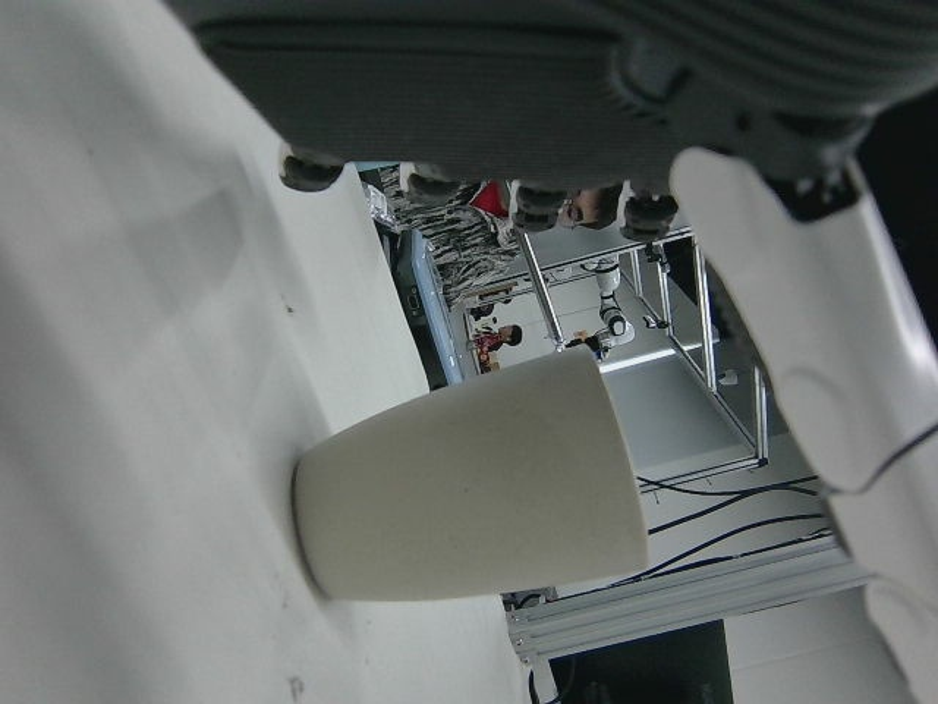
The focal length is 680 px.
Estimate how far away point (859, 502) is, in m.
0.078
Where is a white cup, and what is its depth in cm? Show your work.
Pixel: (490, 484)
Edge pixels: (300, 541), (628, 453)
Size in the image = √((628 − 300)² + (541 − 453)²) = 340 px
Physical size ≈ 10.8 cm
Depth = focal length × physical size / size in the image = 680 × 10.8 / 340 = 21.6 cm
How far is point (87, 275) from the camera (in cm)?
13.9
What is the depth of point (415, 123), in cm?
8.6
